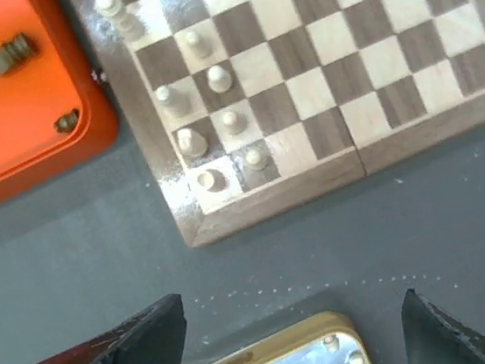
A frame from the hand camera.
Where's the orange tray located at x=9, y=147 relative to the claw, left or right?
Left, that's it.

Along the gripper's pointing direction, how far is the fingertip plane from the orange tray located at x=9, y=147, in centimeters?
19.7 cm or so.

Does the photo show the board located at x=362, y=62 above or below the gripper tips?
In the photo, the board located at x=362, y=62 is above the gripper tips.

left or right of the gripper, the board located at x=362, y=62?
Right, no doubt.

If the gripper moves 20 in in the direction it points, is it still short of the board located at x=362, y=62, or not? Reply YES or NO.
NO.

